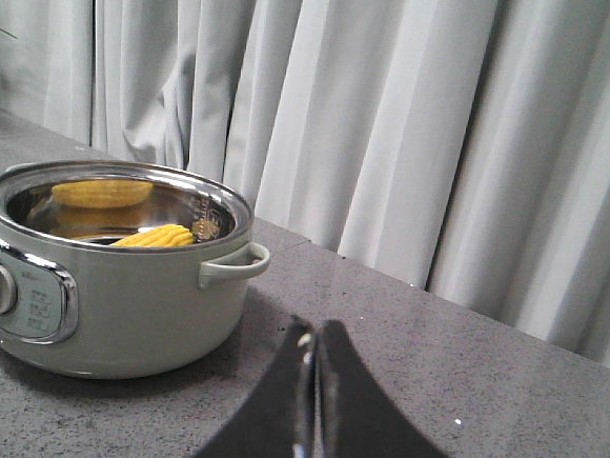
Tell me how far it is between the spot at pixel column 608, row 376 and the spot at pixel column 557, row 76. (Unit: m) 0.364 meters.
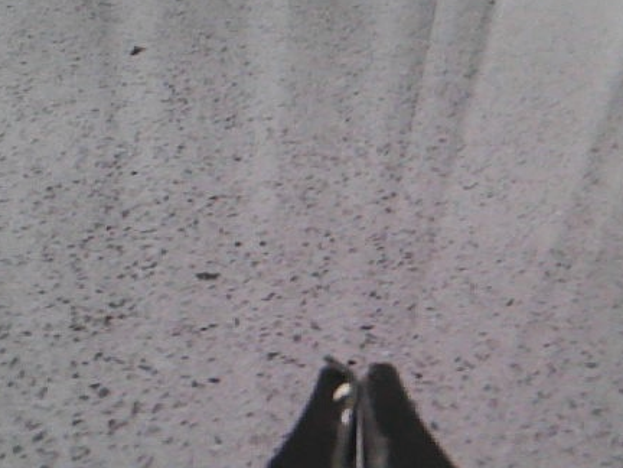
Tell me how far it is between the spot at pixel column 446, row 252 and the spot at pixel column 329, row 187. (Unit: m) 0.049 meters.
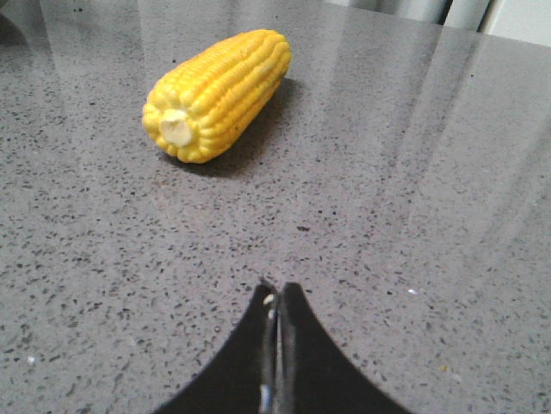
Tell me how far it is between the spot at pixel column 349, row 350 and the spot at pixel column 327, row 137. (Unit: m) 0.160 meters.
